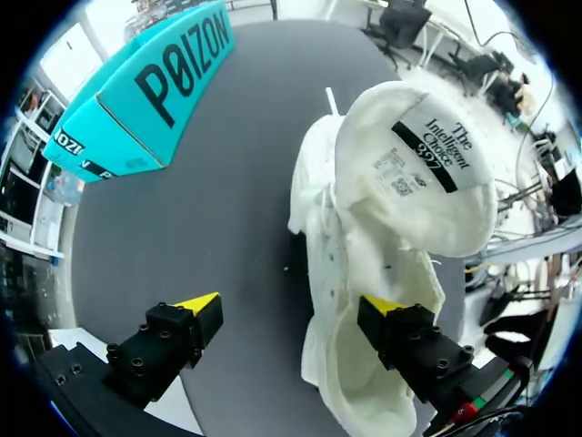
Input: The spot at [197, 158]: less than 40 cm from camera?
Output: Yes.
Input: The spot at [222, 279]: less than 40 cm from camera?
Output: Yes.
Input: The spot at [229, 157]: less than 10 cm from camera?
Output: No.
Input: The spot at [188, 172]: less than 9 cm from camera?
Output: No.
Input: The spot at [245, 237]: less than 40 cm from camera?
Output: Yes.
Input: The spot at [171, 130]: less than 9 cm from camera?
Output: No.
